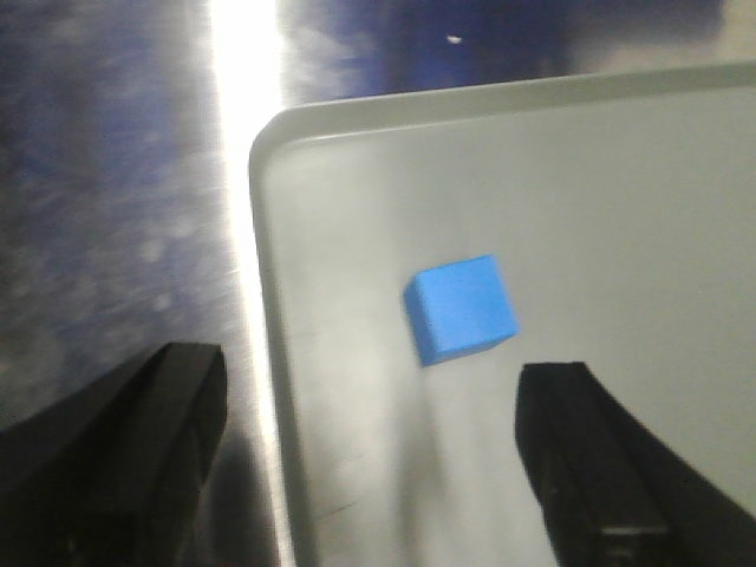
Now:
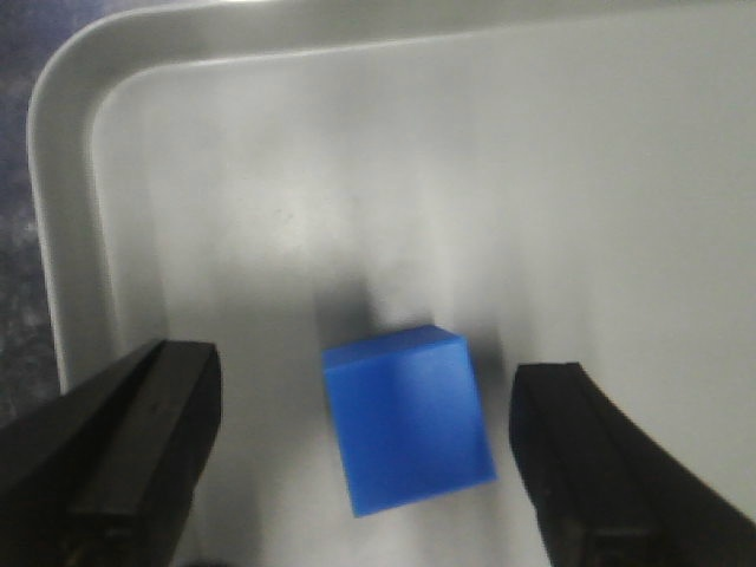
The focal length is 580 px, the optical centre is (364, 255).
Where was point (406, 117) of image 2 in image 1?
[447, 162]
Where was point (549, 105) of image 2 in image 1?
[531, 156]
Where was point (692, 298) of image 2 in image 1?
[640, 270]
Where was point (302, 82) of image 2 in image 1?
[386, 143]
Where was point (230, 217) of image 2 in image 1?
[348, 217]
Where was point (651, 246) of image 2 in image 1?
[607, 237]
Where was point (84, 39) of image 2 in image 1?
[272, 119]
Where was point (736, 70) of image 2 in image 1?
[642, 136]
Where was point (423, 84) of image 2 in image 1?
[455, 144]
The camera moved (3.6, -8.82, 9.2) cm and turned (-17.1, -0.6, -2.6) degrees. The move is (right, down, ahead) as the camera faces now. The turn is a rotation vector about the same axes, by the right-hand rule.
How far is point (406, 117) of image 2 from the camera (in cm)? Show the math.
In image 1: (447, 162)
Lens distortion: small
Corrected for the turn = (447, 162) rotated by (17.1, 0.6, 2.6) degrees = (471, -26)
Shift in y = -26 - 117 = -143 px
Pixels from centre = -26 - 255 = -281 px
Depth = (focal length * move down - pixels from centre * move ahead) / shift = (580 * (-8.82) - (-281) * 9.2) / (-143) = (-5115.6 - (-2585.2)) / (-143) = -2530.4 / (-143) = 17.7 cm
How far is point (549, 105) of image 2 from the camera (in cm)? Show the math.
In image 1: (531, 156)
Lens distortion: small
Corrected for the turn = (531, 156) rotated by (17.1, 0.6, 2.6) degrees = (564, -29)
Shift in y = -29 - 105 = -134 px
Pixels from centre = -29 - 255 = -284 px
Depth = (focal length * move down - pixels from centre * move ahead) / shift = (580 * (-8.82) - (-284) * 9.2) / (-134) = (-5115.6 - (-2612.8)) / (-134) = -2502.8 / (-134) = 18.7 cm
